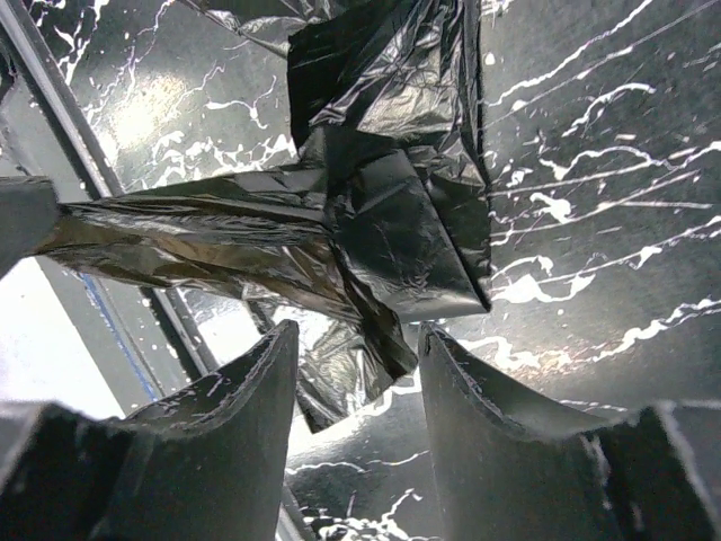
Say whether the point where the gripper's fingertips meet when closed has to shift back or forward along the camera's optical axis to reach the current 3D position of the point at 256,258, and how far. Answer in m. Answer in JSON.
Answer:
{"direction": "forward", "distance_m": 0.034}

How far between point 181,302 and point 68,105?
0.187m

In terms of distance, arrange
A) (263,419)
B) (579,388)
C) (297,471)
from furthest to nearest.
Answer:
(297,471)
(579,388)
(263,419)

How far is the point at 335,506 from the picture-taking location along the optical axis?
36.4 centimetres

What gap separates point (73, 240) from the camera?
15.5 centimetres

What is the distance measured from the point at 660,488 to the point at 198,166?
0.332 m

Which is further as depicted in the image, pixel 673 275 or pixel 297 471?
pixel 297 471

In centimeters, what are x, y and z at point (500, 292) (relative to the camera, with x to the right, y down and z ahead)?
(7.8, 1.0, 25.2)

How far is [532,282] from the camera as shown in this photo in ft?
0.797

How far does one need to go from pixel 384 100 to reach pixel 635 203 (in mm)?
140

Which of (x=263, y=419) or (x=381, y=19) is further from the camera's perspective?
(x=381, y=19)

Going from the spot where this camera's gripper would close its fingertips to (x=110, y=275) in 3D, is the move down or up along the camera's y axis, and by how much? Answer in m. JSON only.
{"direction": "up", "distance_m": 0.019}

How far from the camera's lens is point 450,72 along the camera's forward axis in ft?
0.750

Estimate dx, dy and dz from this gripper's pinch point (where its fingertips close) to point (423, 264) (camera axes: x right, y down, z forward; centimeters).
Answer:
(3.6, -2.6, 11.0)

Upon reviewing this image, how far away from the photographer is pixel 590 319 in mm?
235

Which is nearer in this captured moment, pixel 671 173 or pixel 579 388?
pixel 671 173

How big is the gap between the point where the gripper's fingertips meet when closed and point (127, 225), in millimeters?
97

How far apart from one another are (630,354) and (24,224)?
0.273 m

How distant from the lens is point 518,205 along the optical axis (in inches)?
9.23

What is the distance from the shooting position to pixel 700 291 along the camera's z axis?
0.690 feet

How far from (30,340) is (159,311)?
22.1 centimetres

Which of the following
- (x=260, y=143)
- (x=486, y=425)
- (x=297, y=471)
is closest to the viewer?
(x=486, y=425)

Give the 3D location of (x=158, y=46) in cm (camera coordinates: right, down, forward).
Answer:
(-14.4, -15.9, 30.3)

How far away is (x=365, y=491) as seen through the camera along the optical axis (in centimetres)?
34.4

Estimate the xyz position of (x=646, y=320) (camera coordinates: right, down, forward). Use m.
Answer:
(0.144, 0.023, 0.224)

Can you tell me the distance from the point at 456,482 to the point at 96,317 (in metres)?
0.432

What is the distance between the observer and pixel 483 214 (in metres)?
0.243
